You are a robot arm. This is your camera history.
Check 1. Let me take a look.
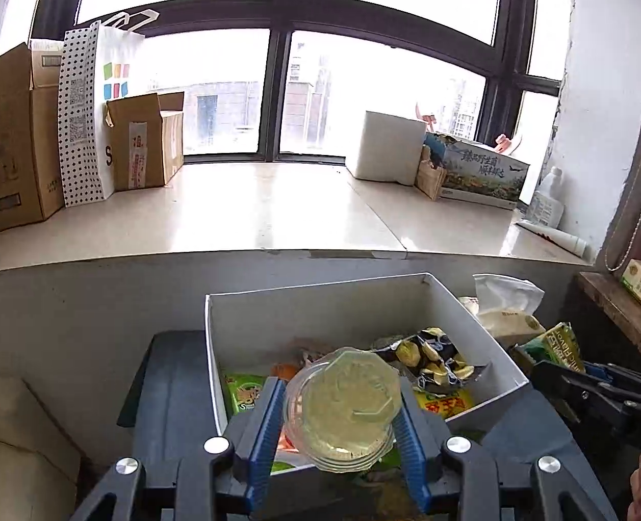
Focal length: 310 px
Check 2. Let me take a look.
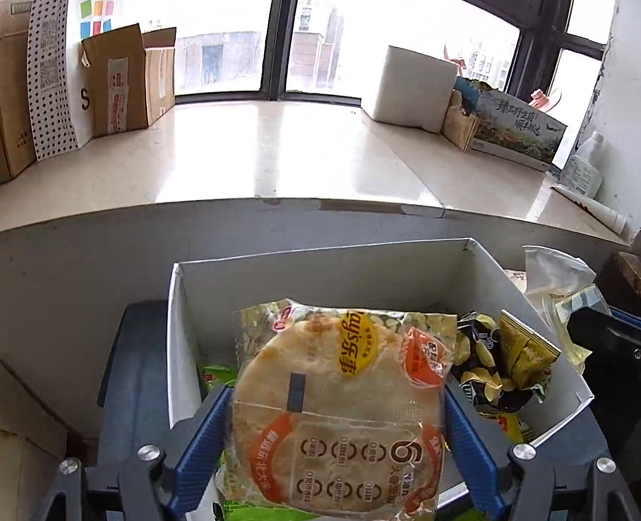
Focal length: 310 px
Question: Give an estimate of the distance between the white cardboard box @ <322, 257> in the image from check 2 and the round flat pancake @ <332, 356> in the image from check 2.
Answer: 16.3 cm.

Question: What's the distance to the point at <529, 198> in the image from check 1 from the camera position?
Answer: 80.6 cm.

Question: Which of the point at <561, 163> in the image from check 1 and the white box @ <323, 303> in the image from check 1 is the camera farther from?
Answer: The point at <561, 163> in the image from check 1.

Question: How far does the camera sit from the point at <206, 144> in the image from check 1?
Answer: 84.4 cm.

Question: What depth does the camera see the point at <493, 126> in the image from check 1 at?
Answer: 89.8 cm.

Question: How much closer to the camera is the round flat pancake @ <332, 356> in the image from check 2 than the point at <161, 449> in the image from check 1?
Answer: 16.2 cm.

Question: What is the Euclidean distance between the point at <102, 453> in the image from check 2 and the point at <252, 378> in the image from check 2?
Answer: 24.2 cm.

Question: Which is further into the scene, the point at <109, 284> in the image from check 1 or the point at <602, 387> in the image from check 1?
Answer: The point at <109, 284> in the image from check 1.

